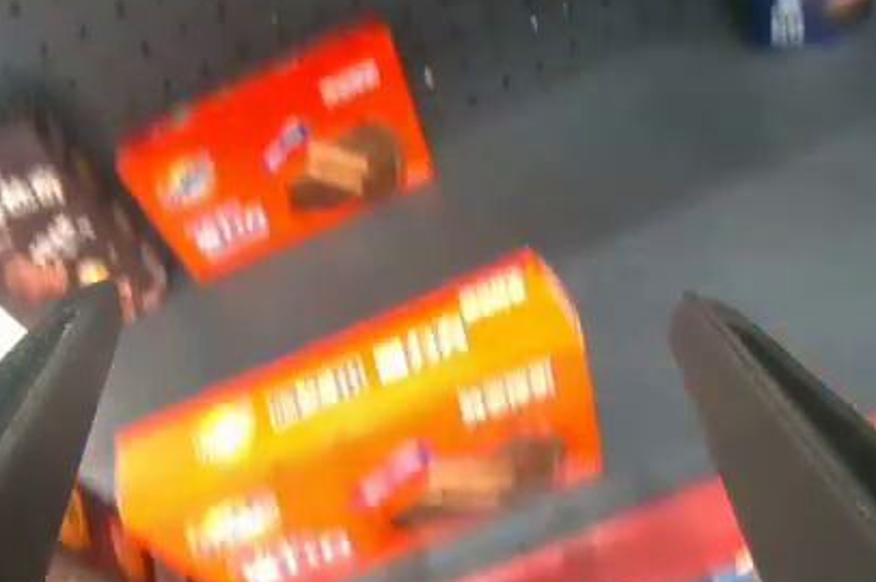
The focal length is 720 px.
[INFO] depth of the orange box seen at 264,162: 41 centimeters.
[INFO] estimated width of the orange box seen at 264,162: 10 centimeters.
